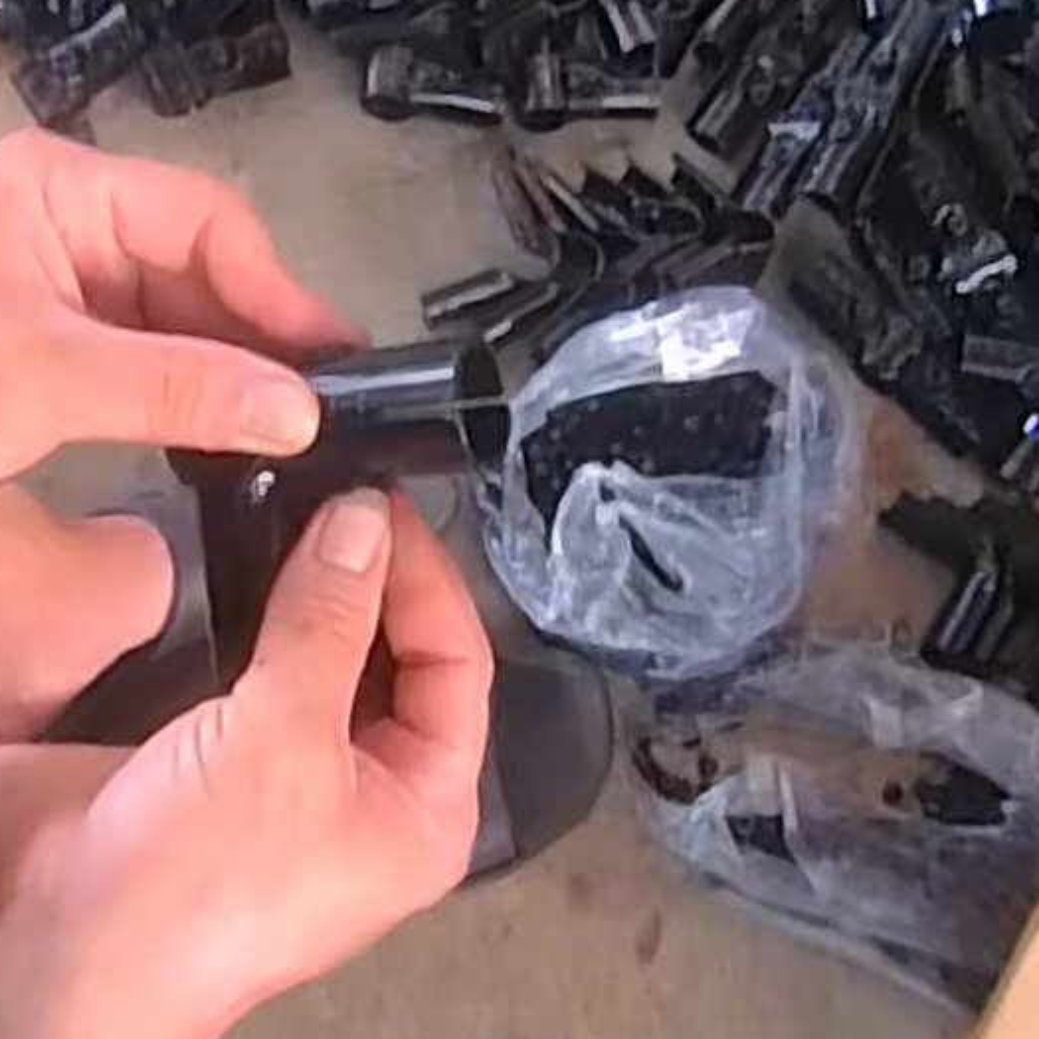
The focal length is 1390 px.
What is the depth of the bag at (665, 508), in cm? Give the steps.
Edge pixels: (673, 294), (673, 682)
True size ~ 18.8 cm
Size in pixels = 682 - 294 = 388 px
Depth = focal length * true size / size in pixels = 1390 * 18.8 / 388 = 67.4 cm
